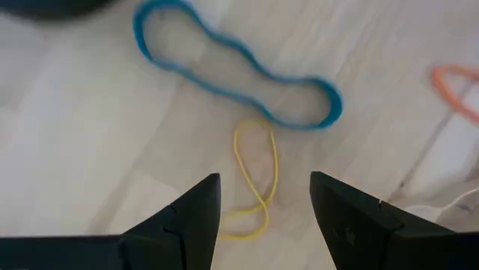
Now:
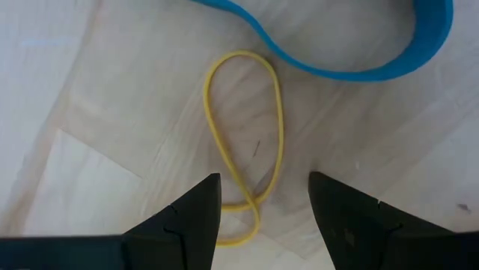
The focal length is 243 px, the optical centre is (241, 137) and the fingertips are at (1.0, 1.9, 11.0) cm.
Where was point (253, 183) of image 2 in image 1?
[262, 191]
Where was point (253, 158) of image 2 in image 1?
[261, 176]
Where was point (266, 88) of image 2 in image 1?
[266, 138]
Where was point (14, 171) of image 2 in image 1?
[102, 199]
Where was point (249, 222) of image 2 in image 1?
[261, 219]
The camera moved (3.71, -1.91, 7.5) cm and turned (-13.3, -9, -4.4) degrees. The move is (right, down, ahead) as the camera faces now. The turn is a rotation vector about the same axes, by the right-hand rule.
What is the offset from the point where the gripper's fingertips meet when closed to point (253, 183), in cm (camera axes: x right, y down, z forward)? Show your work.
Match in image 1: (262, 191)
Lens distortion: small
Corrected for the turn = (262, 191) rotated by (13.3, 9, 4.4) degrees = (298, 137)
Parallax in y = 137 - 183 = -46 px
Pixels from centre = 137 - 137 = 0 px
Depth = (focal length * move down - pixels from centre * move ahead) / parallax = (243 * (-1.91) - 0 * 7.5) / (-46) = (-464.13 - 0) / (-46) = -464.13 / (-46) = 10.1 cm
Right of the camera = (x - centre x) * depth / focal length = (253 - 241) * 10.1 / 243 = 0.5 cm
Down from the camera = (y - centre y) * depth / focal length = (183 - 137) * 10.1 / 243 = 1.9 cm
Offset = (right, down, depth) - fingertips = (0.5, 1.9, 10.1) - (1.0, 1.9, 11.0) = (-0.5, 0.0, -0.9) cm
Between the fingers? yes
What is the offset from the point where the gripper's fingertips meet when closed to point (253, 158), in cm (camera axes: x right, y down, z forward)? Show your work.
Match in image 1: (261, 176)
Lens distortion: small
Corrected for the turn = (261, 176) rotated by (13.3, 9, 4.4) degrees = (299, 122)
Parallax in x = 299 - 253 = 46 px
Pixels from centre = 299 - 241 = 58 px
Depth = (focal length * move right - pixels from centre * move ahead) / parallax = (243 * 3.71 - 58 * 7.5) / 46 = (901.53 - 435) / 46 = 466.53 / 46 = 10.1 cm
Right of the camera = (x - centre x) * depth / focal length = (253 - 241) * 10.1 / 243 = 0.5 cm
Down from the camera = (y - centre y) * depth / focal length = (158 - 137) * 10.1 / 243 = 0.9 cm
Offset = (right, down, depth) - fingertips = (0.5, 0.9, 10.1) - (1.0, 1.9, 11.0) = (-0.5, -1.0, -0.9) cm
Between the fingers? maybe
